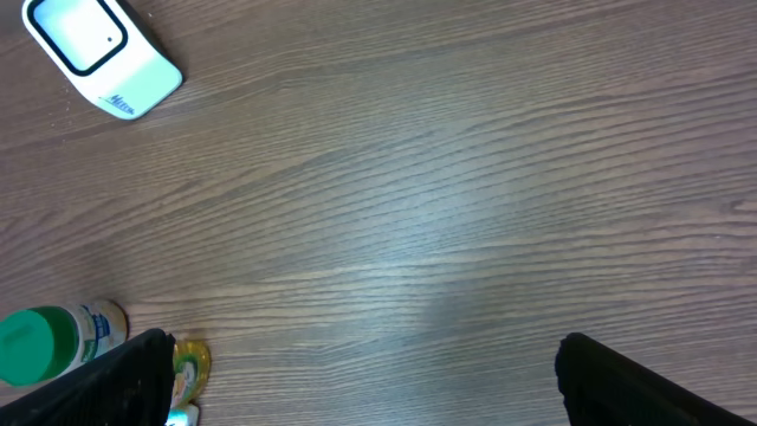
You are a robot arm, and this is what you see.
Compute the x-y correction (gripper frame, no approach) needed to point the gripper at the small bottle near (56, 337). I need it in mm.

left by 285 mm, down by 171 mm

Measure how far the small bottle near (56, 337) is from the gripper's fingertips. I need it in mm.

381 mm

